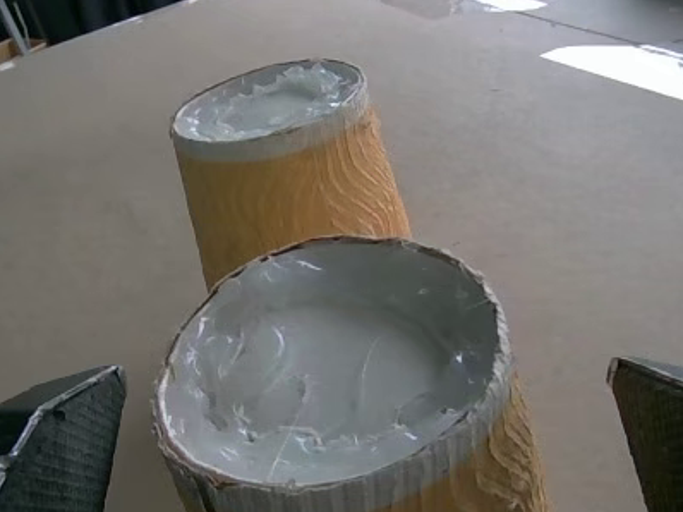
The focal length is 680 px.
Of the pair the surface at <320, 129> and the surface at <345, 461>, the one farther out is the surface at <320, 129>.
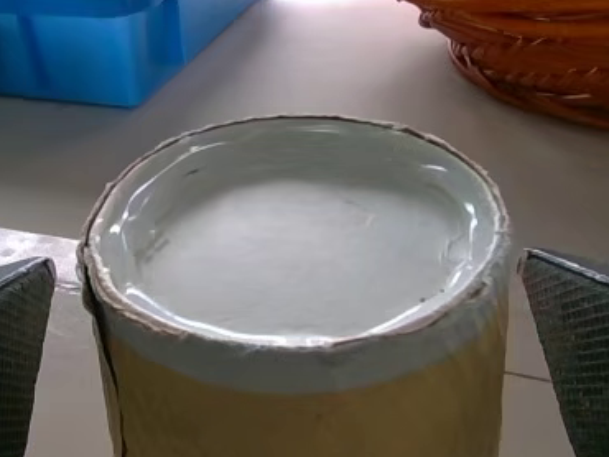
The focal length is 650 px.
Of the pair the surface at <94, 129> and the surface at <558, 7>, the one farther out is the surface at <94, 129>.
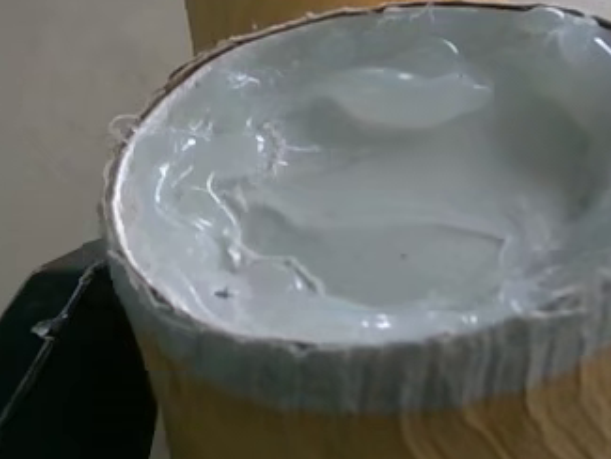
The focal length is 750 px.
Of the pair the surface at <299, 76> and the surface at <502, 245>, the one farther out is the surface at <299, 76>.
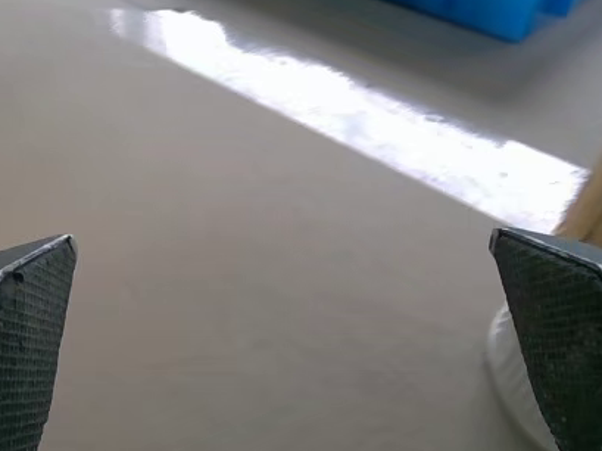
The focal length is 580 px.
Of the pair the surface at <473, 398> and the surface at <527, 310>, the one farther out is the surface at <473, 398>.
